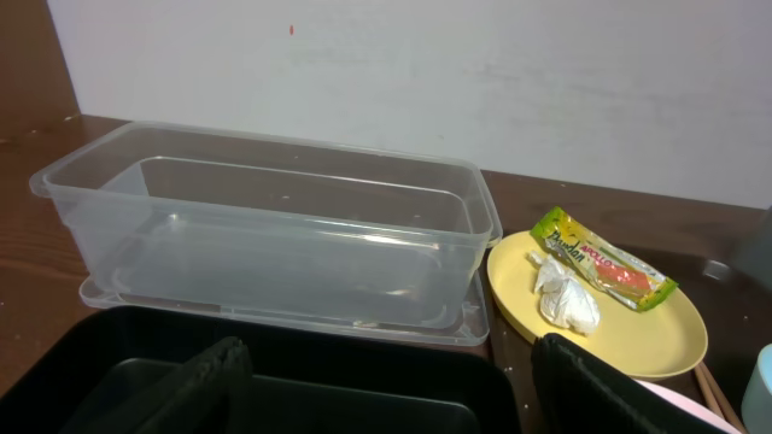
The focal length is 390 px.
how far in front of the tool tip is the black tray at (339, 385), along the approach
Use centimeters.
11.6

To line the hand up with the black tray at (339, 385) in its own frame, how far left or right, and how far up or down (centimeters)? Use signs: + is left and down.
3.3, 14.5

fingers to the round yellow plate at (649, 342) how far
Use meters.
0.327

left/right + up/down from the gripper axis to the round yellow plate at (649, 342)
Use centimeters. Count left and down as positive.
-21.9, 16.6

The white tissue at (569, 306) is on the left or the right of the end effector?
right

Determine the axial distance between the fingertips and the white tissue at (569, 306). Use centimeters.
18.5

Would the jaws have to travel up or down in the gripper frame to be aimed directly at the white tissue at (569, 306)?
down

